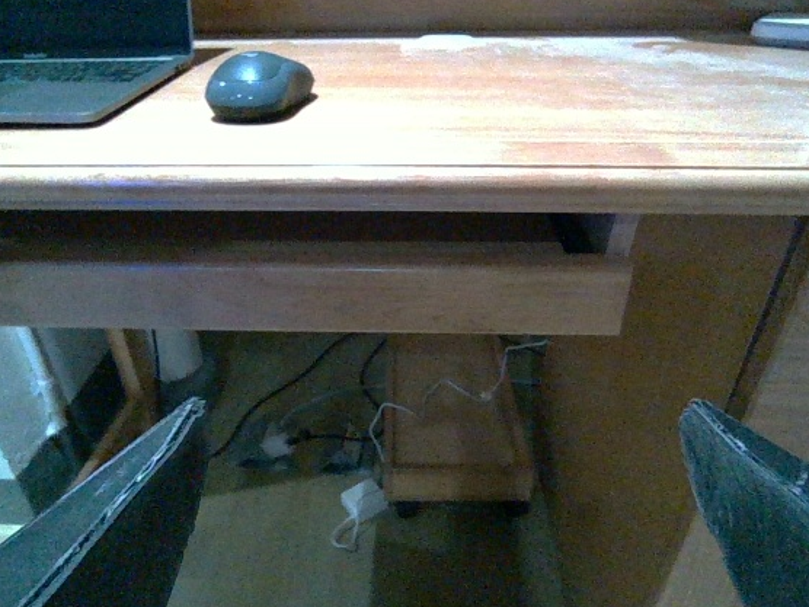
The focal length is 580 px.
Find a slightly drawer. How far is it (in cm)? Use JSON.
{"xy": [252, 271], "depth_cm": 34.8}
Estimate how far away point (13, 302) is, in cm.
36.5
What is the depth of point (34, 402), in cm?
97.4
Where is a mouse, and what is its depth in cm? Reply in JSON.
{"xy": [255, 88], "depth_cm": 37.5}
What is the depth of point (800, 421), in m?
0.412
